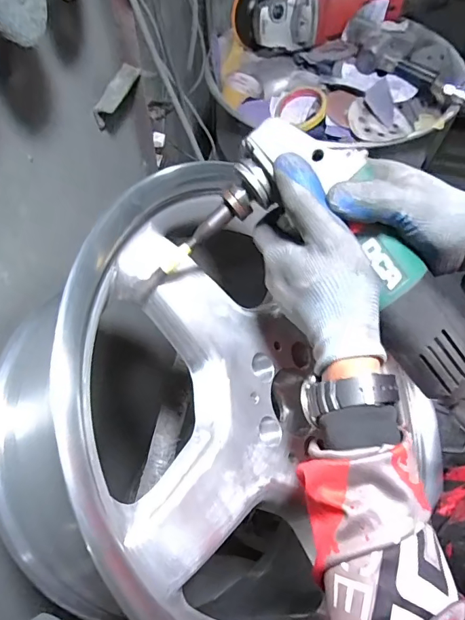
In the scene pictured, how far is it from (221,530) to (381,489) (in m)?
0.139

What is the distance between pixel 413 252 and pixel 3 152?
46.4 cm

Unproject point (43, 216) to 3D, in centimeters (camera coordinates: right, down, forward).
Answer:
(-26.3, -12.5, 59.3)

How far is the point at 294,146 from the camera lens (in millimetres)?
323

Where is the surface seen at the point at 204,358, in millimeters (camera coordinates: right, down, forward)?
(-26, 48, 382)

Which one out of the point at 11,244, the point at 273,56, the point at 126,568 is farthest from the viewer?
the point at 273,56

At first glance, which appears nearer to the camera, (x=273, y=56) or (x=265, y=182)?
(x=265, y=182)

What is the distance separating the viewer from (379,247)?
1.098 feet

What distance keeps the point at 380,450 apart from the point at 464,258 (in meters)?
0.180

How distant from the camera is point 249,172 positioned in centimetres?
33.7

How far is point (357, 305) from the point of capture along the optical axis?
30.4 cm

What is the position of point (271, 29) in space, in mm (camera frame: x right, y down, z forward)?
(71, -522, 889)

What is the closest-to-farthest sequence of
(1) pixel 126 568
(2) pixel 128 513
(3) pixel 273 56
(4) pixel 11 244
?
(1) pixel 126 568
(2) pixel 128 513
(4) pixel 11 244
(3) pixel 273 56

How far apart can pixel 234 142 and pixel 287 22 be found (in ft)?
0.728

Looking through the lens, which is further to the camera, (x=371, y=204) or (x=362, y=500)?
(x=371, y=204)

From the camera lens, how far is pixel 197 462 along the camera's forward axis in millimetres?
332

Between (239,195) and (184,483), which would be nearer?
(184,483)

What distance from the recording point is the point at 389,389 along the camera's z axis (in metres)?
0.287

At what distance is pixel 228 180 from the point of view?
45.7cm

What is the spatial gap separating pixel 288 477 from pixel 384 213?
0.246 meters

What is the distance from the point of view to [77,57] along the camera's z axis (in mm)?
620

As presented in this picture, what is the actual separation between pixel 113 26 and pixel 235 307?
1.701 ft

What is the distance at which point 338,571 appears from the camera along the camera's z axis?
0.814ft
